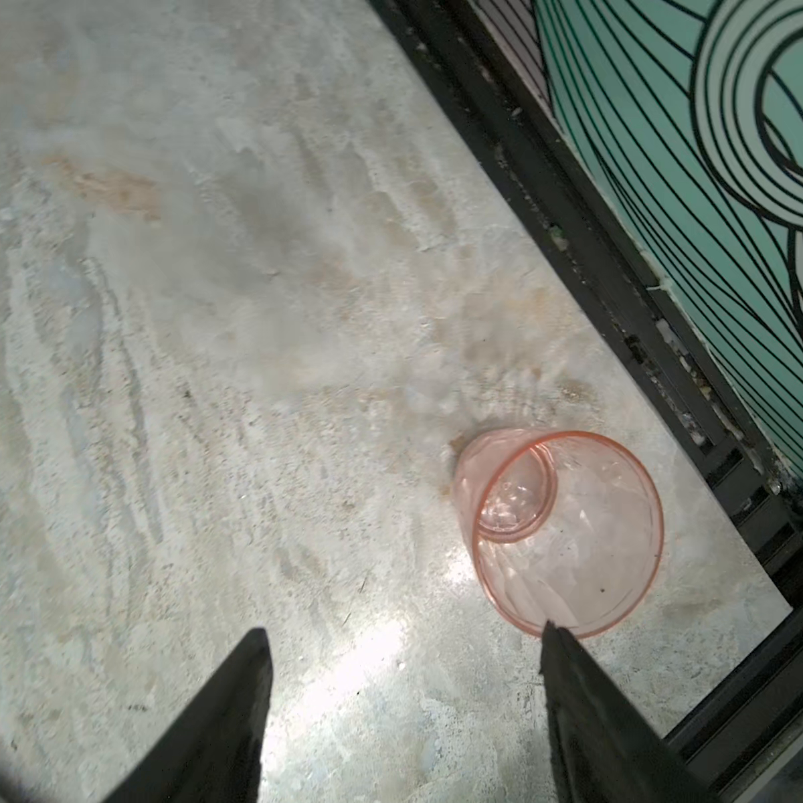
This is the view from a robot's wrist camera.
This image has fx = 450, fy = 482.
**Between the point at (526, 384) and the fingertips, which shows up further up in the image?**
The point at (526, 384).

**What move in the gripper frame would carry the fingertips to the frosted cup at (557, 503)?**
Right 86 millimeters, then down 72 millimeters, then forward 132 millimeters.

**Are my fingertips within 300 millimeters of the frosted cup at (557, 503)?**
Yes.

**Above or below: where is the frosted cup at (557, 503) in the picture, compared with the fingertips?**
Above.

